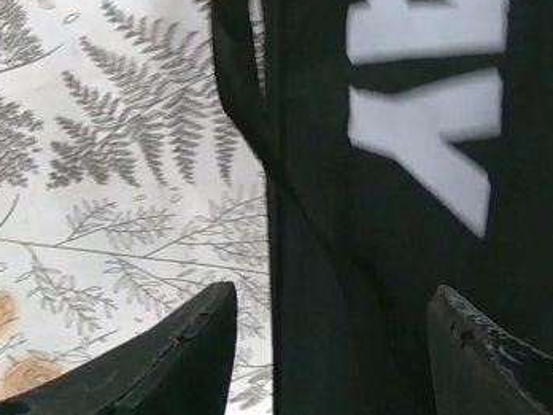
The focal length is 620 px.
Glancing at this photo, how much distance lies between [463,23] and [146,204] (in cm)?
18.1

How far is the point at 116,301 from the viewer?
0.305m

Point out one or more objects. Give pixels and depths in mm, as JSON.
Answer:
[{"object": "cover", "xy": [463, 18], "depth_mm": 173}]

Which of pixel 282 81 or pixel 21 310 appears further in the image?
pixel 21 310

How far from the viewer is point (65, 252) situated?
0.301 m

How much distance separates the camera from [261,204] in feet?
1.019

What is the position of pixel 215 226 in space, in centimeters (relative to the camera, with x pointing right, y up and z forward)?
(-2.9, -0.9, 30.8)

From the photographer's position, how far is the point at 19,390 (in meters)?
0.301

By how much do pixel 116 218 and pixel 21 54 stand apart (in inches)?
3.35

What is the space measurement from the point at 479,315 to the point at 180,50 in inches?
8.84

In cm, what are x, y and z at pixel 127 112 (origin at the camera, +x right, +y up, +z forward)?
(-6.9, 4.5, 30.0)

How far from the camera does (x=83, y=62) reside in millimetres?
297

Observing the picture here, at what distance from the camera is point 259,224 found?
311 millimetres

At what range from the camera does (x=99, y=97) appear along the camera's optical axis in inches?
11.75

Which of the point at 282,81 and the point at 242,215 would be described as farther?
the point at 242,215

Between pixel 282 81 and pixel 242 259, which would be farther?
pixel 242 259

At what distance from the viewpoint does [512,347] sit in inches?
3.91
